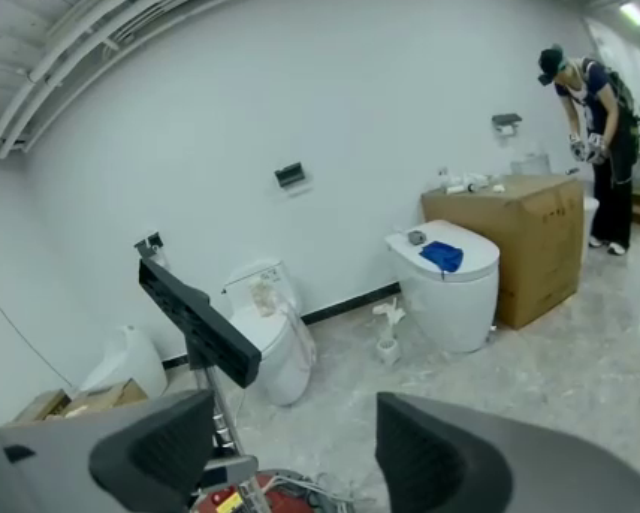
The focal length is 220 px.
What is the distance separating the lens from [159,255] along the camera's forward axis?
53.87 inches

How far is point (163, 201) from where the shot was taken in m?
1.311

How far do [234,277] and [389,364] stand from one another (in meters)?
0.972

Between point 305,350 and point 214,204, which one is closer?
point 305,350

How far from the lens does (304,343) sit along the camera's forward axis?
41.98 inches

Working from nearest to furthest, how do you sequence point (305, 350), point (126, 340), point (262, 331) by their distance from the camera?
point (262, 331) < point (305, 350) < point (126, 340)

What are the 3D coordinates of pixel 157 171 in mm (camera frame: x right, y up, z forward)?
(-1069, 602, 1259)

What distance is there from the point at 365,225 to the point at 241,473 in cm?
145.8

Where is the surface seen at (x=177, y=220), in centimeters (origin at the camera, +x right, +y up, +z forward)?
(-96.1, 26.3, 135.5)

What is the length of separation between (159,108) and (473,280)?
1986 mm

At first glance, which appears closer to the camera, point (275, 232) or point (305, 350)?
point (305, 350)

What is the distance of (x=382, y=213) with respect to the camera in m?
1.503

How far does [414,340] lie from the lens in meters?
1.137

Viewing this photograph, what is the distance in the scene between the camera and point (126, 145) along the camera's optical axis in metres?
1.177

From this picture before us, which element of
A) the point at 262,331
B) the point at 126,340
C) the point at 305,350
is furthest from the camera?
the point at 126,340

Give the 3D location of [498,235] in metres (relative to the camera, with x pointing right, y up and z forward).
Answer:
(0.816, 0.110, 0.908)

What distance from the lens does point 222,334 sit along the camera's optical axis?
20.9 cm

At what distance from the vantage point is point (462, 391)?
0.758 m

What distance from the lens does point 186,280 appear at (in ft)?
4.780

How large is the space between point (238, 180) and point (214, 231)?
1.221ft

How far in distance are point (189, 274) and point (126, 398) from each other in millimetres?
928

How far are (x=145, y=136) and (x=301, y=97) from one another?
1.063 m

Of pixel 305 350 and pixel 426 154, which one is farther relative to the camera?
pixel 426 154
